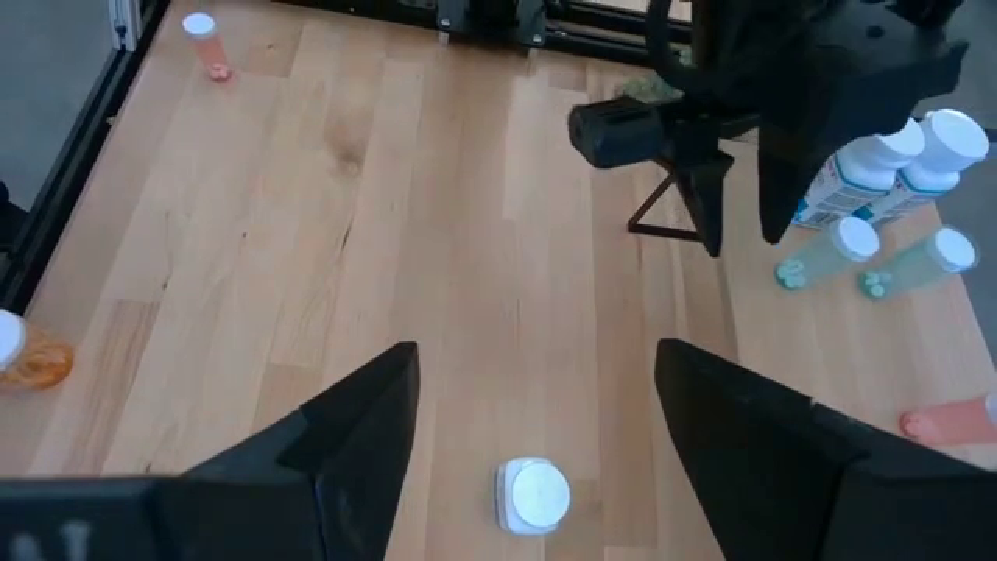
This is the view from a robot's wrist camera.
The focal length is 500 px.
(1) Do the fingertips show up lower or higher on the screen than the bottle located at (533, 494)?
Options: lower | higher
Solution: higher
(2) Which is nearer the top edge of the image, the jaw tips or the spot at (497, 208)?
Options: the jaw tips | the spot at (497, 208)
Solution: the spot at (497, 208)
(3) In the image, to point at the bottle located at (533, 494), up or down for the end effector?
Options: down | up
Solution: down
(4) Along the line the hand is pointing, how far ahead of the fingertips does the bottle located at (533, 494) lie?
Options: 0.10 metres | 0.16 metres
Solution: 0.16 metres
